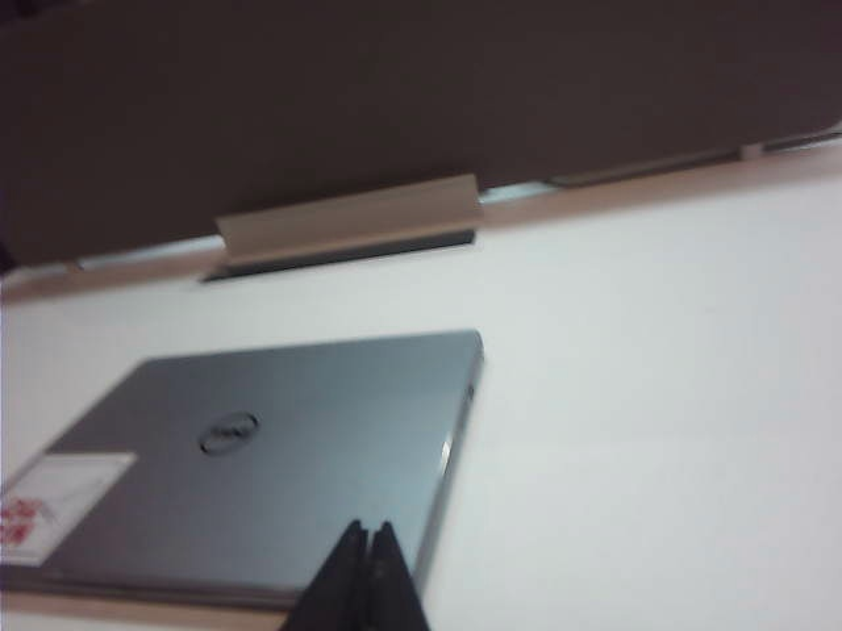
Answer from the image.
If the white sticker at <57, 492> slid into the laptop at <212, 480>, which way would the laptop at <212, 480> get knocked from the camera's view, right or left?
Options: left | right
Answer: right
If the white sticker at <57, 492> were turned to face the laptop at <212, 480>, would it be facing to the left or right in the photo?
Options: right | left
Answer: right
